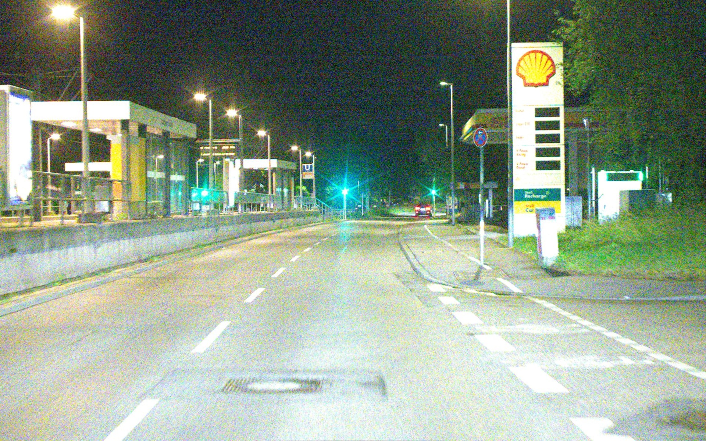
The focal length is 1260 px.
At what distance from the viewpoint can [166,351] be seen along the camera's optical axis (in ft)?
40.4

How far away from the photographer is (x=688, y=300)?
741 inches

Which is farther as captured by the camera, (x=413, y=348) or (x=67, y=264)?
(x=67, y=264)

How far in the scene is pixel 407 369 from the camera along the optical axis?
36.8ft

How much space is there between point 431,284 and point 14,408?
566 inches

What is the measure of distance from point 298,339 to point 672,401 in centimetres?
509

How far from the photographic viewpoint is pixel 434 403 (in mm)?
9197

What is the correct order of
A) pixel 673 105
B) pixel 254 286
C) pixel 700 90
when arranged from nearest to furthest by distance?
1. pixel 254 286
2. pixel 700 90
3. pixel 673 105

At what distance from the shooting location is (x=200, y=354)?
1220cm

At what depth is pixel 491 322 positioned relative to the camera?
15699mm

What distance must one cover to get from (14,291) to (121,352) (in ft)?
20.0

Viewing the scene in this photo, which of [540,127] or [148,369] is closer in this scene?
[148,369]

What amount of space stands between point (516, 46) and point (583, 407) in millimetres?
30597

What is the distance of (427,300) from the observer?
19.1 metres

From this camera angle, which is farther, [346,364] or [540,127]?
[540,127]

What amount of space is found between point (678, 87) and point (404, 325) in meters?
10.3

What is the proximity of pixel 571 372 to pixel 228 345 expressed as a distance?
3.68 metres

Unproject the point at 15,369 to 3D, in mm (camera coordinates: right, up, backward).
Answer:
(-2893, -1315, -10890)

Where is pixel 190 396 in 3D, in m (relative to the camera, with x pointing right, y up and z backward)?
(-1.21, -1.35, -9.48)

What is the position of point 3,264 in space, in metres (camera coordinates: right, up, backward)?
(-4.86, -0.67, -17.61)

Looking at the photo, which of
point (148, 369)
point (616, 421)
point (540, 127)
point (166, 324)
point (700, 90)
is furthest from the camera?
point (540, 127)

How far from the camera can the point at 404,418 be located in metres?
8.61

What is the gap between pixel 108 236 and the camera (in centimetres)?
2429
